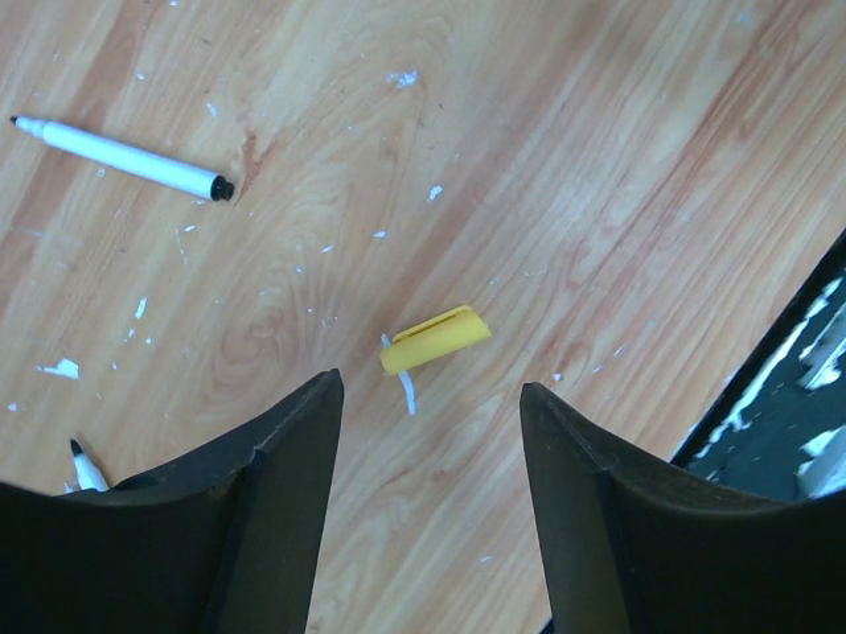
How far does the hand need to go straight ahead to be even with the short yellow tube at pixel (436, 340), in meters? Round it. 0.04 meters
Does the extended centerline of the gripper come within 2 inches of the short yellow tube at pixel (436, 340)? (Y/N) Y
